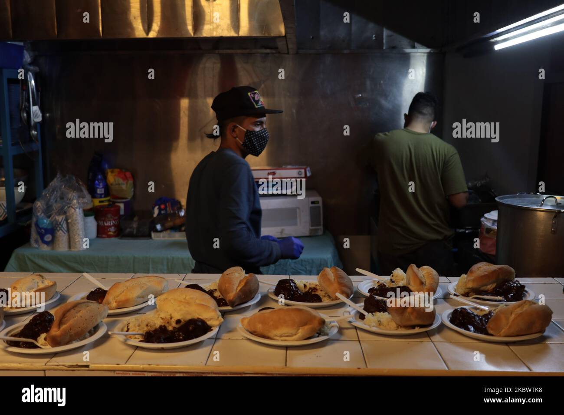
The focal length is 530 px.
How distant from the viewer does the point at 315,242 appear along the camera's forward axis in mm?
4188

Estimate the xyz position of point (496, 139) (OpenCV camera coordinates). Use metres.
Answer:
(1.65, -0.52, 4.09)

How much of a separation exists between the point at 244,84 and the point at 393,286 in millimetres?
3038

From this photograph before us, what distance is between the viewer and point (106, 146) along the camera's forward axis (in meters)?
4.64

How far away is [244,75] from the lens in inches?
177

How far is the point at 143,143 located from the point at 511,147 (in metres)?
2.98

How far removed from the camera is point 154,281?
1.85 meters

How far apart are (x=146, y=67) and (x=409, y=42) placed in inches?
87.9

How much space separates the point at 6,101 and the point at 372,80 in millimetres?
2874

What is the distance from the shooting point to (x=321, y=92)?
4.52 meters

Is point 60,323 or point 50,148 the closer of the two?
point 60,323

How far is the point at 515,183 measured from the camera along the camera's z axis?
12.6 feet

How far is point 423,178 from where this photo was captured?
3717 mm

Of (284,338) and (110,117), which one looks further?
(110,117)

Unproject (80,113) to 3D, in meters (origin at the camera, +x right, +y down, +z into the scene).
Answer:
(-1.74, -0.81, 4.59)

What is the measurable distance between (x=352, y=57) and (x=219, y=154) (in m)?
2.31

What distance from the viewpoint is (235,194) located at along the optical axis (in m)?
2.47

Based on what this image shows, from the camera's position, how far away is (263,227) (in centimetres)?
414

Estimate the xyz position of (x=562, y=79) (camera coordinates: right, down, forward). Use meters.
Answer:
(1.72, -0.78, 3.26)

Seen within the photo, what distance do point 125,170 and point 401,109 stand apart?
2448mm
